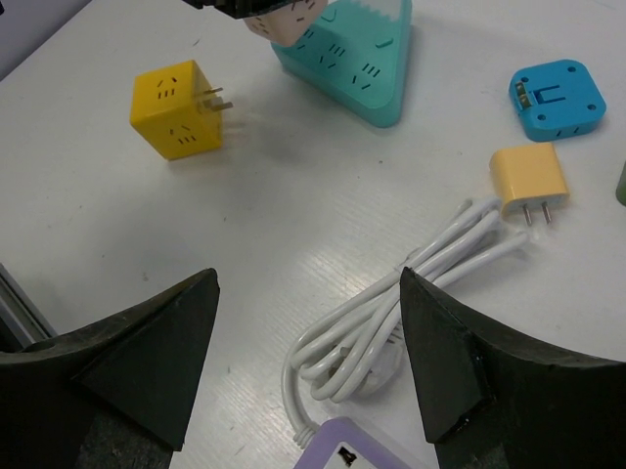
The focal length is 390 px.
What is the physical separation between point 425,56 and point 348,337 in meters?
0.274

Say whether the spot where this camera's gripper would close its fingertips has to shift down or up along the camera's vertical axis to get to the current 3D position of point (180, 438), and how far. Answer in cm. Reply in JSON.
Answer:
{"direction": "down", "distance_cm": 4.2}

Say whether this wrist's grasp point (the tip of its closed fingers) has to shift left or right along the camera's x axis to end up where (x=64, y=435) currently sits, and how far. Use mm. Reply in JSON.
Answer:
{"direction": "left", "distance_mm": 38}

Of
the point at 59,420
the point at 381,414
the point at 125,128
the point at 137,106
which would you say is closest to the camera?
the point at 59,420

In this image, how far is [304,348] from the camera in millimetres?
247

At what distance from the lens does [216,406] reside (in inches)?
10.72

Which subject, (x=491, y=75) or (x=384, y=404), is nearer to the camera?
(x=384, y=404)

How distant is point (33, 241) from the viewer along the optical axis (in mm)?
373

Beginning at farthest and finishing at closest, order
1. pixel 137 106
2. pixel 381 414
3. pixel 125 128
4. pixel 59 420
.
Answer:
pixel 125 128
pixel 137 106
pixel 381 414
pixel 59 420

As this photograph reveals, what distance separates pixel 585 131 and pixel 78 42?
58.4 centimetres

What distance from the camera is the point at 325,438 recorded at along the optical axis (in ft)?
0.729

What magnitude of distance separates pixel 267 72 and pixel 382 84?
0.464 feet

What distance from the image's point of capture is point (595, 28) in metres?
0.332

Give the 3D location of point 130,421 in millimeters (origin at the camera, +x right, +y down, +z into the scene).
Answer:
(-42, 41, 83)

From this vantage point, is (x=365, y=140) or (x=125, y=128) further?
(x=125, y=128)

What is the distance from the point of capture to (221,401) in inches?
10.76

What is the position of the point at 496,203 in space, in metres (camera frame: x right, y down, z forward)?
(0.115, -0.019, 0.251)

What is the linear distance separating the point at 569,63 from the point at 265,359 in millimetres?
331

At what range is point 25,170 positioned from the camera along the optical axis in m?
0.418

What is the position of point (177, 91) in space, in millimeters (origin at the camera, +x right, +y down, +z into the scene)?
(-123, -121, 327)

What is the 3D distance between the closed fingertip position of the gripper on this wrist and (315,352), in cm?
11.1

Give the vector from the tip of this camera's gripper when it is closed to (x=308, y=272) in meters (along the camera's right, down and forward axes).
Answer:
(-0.004, 0.012, 0.149)

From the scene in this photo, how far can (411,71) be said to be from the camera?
35.6 cm

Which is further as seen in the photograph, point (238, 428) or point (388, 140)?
point (388, 140)

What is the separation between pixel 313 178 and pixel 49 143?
12.56 inches

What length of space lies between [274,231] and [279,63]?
192 millimetres

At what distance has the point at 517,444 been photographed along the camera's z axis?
6.4 centimetres
